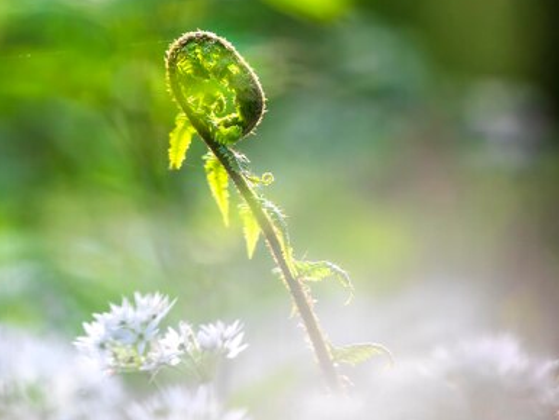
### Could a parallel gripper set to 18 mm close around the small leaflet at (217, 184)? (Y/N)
Y.

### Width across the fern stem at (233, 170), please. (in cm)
0.4 cm.

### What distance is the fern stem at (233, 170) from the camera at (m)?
0.587 m.

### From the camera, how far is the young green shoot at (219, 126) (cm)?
59.9 cm.

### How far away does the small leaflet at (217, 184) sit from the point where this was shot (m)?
0.621 m.

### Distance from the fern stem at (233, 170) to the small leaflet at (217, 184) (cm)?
3.4 cm.

